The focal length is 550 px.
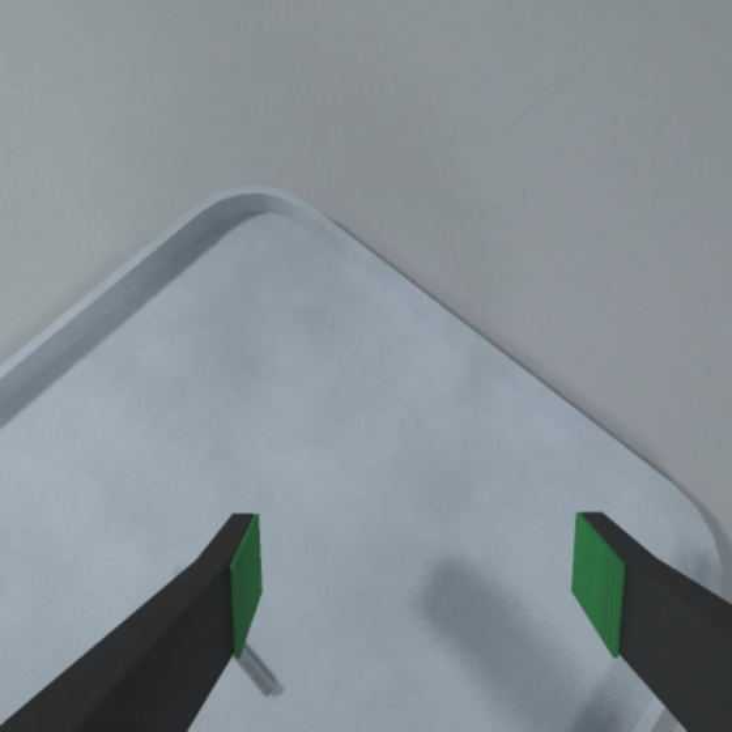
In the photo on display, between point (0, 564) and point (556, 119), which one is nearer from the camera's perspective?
point (0, 564)

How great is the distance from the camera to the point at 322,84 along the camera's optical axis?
0.827 ft

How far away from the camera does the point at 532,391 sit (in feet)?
0.62

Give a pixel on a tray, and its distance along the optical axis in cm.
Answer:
[343,476], 18.6 cm

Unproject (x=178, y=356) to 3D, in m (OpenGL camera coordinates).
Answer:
(-0.069, 0.004, -0.200)

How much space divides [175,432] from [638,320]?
17.7 centimetres

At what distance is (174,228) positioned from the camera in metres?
0.21

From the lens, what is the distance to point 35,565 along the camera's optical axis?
0.571ft

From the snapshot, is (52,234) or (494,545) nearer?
(494,545)

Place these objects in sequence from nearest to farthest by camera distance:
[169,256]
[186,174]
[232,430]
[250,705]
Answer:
[250,705], [232,430], [169,256], [186,174]

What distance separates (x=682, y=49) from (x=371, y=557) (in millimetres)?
277

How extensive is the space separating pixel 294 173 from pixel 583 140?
12.9cm

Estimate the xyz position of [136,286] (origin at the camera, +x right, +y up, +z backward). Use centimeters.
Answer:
(-8.7, 3.0, -20.8)

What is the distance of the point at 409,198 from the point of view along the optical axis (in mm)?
230

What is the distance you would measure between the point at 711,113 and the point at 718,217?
0.190 feet

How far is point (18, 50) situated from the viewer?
25.6 cm

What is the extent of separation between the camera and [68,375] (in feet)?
0.65

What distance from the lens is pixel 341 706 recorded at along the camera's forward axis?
16.2cm
